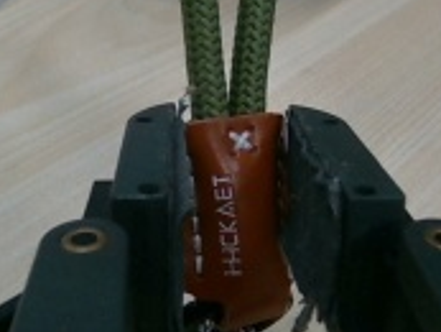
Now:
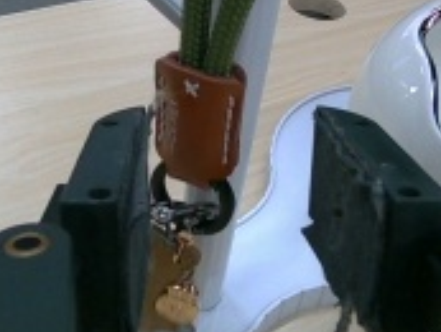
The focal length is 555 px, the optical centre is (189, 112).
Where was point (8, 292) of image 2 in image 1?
on the gripper
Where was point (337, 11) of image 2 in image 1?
out of view
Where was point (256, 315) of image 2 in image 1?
out of view
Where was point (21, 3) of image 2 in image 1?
out of view
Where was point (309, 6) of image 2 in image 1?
out of view
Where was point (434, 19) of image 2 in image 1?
out of view
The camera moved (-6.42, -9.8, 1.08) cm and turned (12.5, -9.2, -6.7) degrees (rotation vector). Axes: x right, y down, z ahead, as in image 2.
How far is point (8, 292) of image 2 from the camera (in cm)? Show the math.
In image 1: it moves with the camera, so can't triangulate
Estimated depth ≈ 6.1 cm
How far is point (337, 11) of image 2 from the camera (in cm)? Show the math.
In image 1: out of view, so can't triangulate
Estimated depth ≈ 47.1 cm
